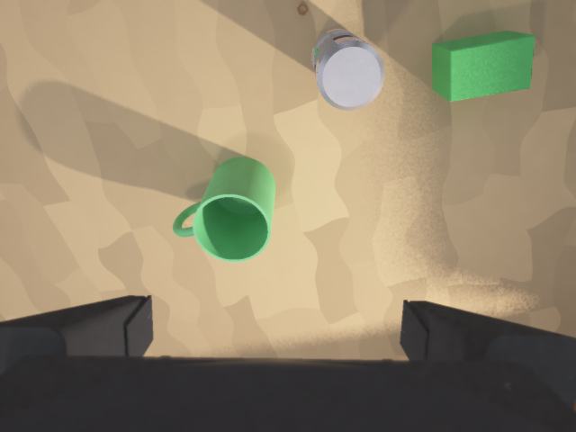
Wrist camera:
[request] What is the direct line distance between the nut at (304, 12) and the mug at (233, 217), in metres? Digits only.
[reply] 0.245
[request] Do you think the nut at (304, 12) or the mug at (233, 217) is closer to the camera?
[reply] nut
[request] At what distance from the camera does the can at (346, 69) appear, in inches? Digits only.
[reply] 12.6
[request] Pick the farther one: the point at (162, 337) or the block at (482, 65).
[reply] point at (162, 337)
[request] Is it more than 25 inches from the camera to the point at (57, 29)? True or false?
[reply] false
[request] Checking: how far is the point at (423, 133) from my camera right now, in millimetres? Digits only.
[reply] 478
